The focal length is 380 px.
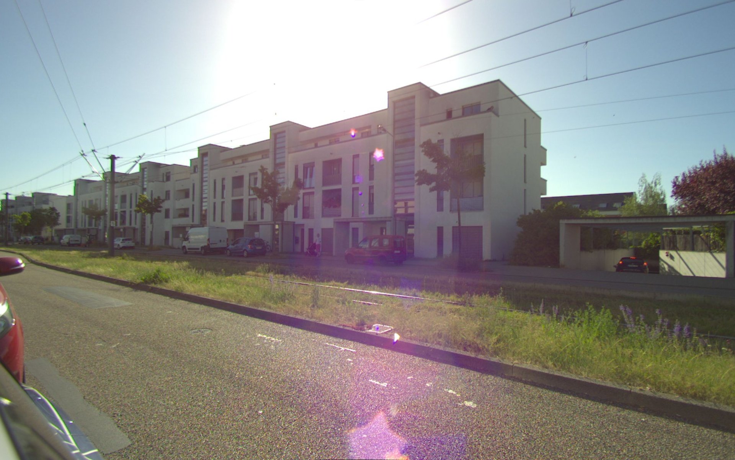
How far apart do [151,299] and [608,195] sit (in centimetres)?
7451

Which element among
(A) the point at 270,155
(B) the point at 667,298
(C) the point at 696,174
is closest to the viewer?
(B) the point at 667,298

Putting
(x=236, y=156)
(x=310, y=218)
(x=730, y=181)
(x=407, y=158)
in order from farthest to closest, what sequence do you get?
(x=236, y=156) > (x=310, y=218) > (x=407, y=158) > (x=730, y=181)

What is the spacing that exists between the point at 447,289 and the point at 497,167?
17488 millimetres

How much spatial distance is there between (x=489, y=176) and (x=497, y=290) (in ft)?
52.6

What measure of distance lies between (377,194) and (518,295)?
22.7 m

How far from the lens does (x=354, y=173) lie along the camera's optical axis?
110 ft

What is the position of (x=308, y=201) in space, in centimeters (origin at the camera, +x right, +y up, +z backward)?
(-516, 258, -3712)

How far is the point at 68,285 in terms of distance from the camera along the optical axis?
11569 mm

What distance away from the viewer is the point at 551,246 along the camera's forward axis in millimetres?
21598

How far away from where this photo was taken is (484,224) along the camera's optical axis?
84.3 feet

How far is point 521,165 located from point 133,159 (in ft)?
97.0

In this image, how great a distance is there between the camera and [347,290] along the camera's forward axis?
424 inches

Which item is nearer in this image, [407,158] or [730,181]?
[730,181]

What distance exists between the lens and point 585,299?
9.56 m

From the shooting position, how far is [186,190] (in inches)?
2242

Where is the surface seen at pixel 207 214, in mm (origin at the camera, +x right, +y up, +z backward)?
(-19805, 1836, -48930)

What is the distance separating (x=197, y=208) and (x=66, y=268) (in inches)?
1419

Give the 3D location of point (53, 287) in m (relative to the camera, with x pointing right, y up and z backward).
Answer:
(-8.90, -1.65, -11.04)

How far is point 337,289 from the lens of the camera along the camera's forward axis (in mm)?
11083

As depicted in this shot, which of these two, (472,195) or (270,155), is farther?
(270,155)

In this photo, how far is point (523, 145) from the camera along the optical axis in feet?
103
